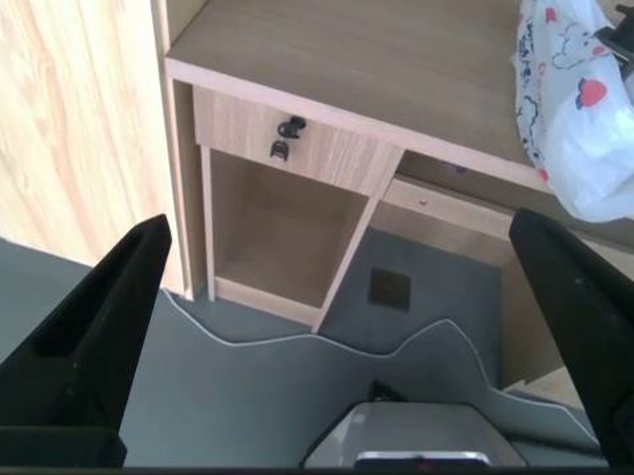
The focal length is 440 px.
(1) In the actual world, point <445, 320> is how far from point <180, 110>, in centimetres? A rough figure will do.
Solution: Approximately 90 centimetres.
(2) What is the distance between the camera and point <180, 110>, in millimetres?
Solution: Approximately 623 millimetres.
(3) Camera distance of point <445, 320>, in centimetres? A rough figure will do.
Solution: Approximately 121 centimetres.
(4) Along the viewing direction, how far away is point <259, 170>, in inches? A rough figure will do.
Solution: Approximately 44 inches.
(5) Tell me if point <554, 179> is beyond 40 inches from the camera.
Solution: No.
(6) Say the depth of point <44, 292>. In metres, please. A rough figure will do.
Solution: Approximately 1.04 metres.
